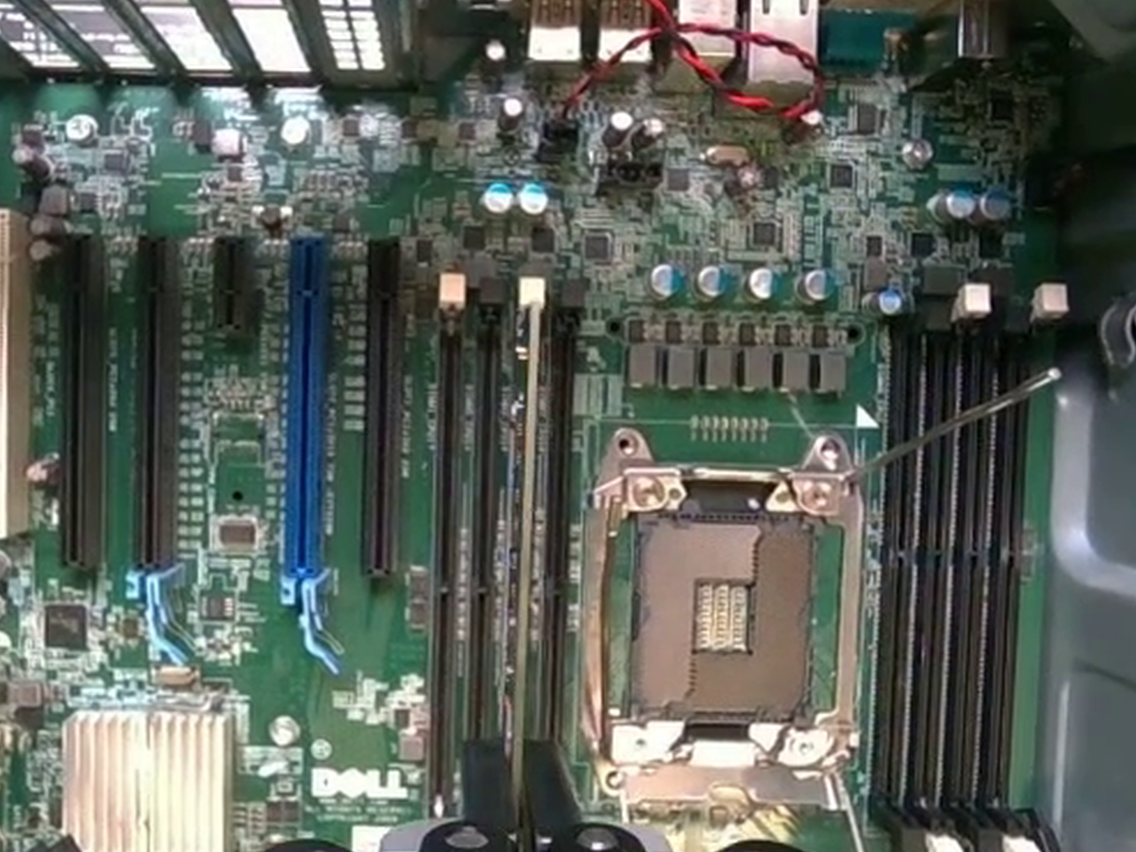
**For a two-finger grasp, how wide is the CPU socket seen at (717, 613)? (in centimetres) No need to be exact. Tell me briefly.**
The width of the CPU socket seen at (717, 613) is 8cm.

